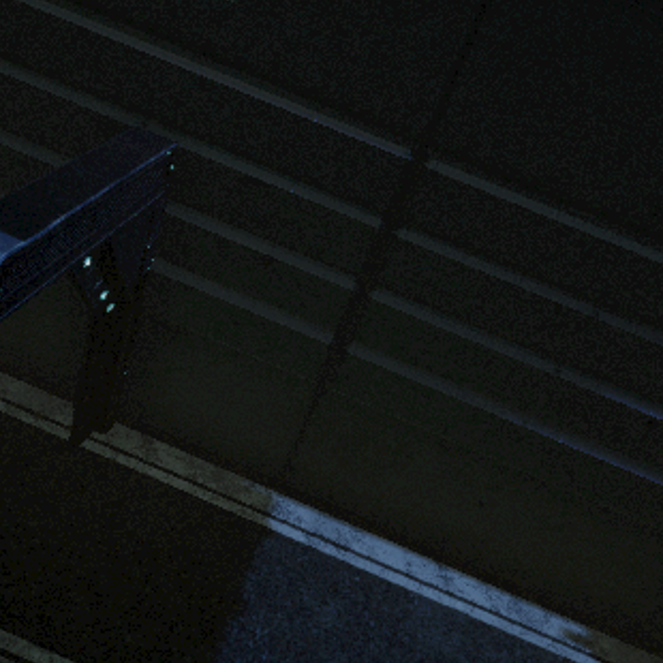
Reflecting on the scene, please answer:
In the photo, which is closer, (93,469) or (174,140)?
(174,140)

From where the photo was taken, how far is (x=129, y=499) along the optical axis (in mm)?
10080

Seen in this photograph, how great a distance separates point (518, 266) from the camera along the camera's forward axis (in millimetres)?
8202

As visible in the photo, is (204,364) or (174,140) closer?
(174,140)

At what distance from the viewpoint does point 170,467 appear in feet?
35.3

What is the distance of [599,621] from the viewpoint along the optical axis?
36.8 feet

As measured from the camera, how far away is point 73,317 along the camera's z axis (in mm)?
10387

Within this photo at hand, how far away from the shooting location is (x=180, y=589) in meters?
9.29

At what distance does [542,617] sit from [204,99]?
29.7 ft

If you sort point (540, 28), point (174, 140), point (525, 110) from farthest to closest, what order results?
point (174, 140) > point (525, 110) > point (540, 28)

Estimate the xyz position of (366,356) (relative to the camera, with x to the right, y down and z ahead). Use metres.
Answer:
(0.48, 0.30, 9.36)

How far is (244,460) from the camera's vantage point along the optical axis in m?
11.1

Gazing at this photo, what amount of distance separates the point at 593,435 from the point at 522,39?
16.8 ft

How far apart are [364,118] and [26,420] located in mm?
6835

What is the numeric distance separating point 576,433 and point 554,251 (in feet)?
8.76

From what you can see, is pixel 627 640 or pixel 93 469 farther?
pixel 627 640

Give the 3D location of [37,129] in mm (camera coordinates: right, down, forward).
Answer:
(-3796, -2632, 8633)

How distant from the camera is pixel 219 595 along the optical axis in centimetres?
940

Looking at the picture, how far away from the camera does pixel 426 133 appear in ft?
26.2

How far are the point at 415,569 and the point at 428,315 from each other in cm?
430

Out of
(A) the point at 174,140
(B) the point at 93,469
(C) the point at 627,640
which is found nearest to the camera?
(A) the point at 174,140

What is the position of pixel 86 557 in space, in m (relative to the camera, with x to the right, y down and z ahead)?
(-3.19, 2.90, 9.19)

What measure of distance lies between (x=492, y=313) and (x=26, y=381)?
294 inches
